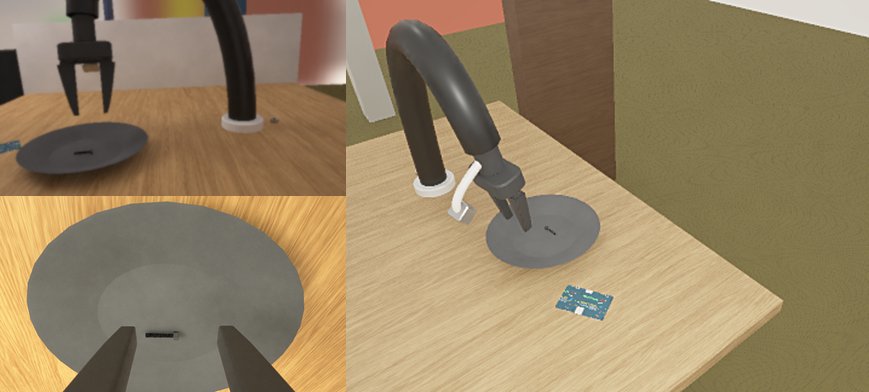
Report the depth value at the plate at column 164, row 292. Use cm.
16.6 centimeters.
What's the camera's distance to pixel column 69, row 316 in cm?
17.3 centimeters.
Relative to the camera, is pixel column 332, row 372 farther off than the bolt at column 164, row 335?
Yes.
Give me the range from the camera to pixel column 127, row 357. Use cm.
9.4 centimeters.
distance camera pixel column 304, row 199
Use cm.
12.4 centimeters.
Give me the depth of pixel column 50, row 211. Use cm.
13.0 centimeters.
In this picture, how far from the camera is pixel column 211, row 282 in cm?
15.9 centimeters.
